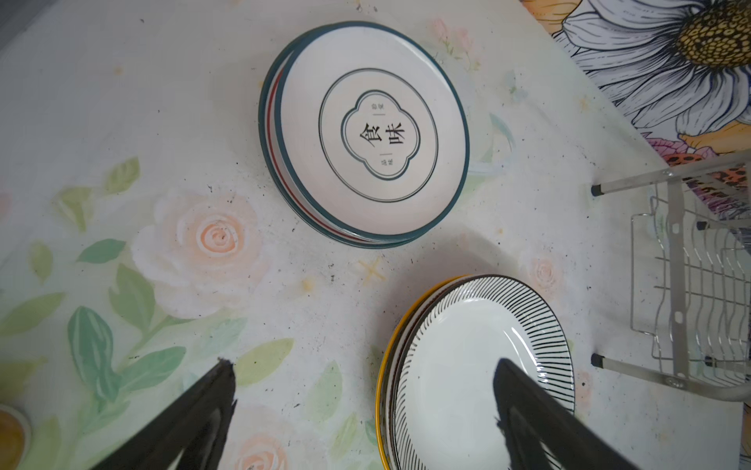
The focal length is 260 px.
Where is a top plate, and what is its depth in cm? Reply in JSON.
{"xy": [374, 136], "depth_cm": 23.8}
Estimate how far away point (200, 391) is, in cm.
7.6
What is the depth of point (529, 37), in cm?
38.5
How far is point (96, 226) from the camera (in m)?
0.192
